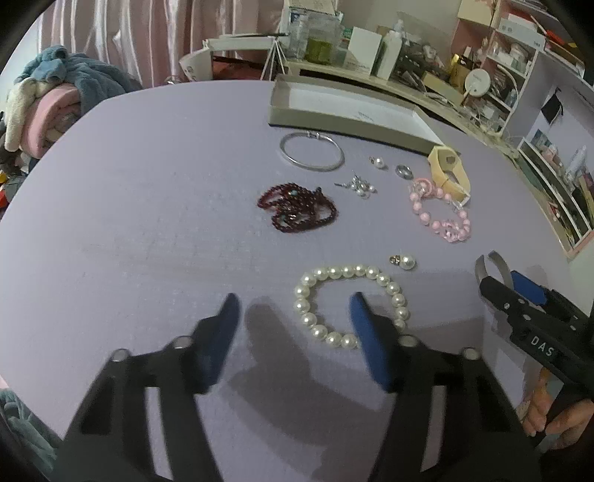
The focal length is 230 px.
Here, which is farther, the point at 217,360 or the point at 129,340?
the point at 129,340

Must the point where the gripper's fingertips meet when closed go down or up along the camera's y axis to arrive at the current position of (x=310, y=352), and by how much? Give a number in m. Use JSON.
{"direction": "down", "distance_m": 0.029}

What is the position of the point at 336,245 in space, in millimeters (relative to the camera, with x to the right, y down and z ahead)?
(30, 2, 167)

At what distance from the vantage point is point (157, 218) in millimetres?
158

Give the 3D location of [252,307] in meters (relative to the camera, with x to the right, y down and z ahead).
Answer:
(-0.026, 0.039, 0.132)

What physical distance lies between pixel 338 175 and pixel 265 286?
134 millimetres

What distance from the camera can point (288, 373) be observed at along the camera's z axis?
112 mm

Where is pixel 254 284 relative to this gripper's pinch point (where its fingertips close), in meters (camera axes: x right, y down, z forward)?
(-0.026, -0.008, 0.010)

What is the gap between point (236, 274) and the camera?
14.2 centimetres

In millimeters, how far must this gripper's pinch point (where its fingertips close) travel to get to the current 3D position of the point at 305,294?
10

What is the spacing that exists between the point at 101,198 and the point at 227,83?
0.345 meters

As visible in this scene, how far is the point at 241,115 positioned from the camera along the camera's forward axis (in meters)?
0.270

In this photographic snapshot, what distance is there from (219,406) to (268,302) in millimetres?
71

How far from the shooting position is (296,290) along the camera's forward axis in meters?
0.138

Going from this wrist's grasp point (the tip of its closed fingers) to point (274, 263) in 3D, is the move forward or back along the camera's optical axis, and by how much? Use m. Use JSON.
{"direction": "forward", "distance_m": 0.021}

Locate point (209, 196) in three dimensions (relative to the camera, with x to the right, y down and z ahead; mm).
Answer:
(-72, -38, 177)

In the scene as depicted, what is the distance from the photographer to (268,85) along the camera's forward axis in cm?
36.4

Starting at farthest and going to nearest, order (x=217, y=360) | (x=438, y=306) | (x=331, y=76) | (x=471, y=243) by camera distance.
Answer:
1. (x=331, y=76)
2. (x=471, y=243)
3. (x=438, y=306)
4. (x=217, y=360)

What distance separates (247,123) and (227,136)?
0.135 ft

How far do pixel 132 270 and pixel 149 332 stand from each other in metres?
0.048

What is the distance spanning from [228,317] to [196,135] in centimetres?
22.8

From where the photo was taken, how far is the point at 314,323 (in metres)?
0.128

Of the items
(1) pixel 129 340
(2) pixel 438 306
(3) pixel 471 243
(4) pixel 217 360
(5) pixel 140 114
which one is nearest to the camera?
(4) pixel 217 360

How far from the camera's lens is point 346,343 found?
12.2cm

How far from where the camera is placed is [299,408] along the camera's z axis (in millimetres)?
101

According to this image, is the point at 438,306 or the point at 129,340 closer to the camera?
the point at 129,340

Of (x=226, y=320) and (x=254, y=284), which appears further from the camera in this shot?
(x=254, y=284)
